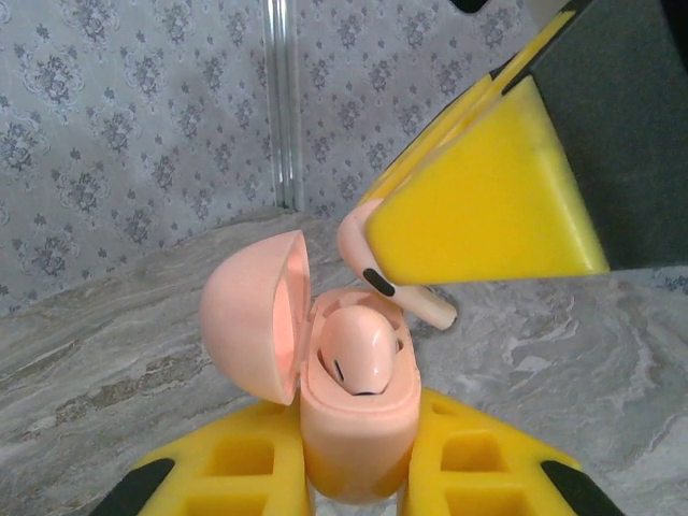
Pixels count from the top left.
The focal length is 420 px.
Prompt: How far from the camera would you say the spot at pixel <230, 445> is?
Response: 6.8 centimetres

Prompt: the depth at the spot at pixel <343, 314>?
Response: 7.0 centimetres

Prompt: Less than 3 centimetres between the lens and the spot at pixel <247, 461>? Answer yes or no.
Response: no

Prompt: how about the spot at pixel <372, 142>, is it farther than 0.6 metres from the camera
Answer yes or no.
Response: yes

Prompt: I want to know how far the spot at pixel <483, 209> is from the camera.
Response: 7.3 centimetres

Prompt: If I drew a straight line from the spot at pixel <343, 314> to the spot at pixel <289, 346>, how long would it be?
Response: 1.2 centimetres

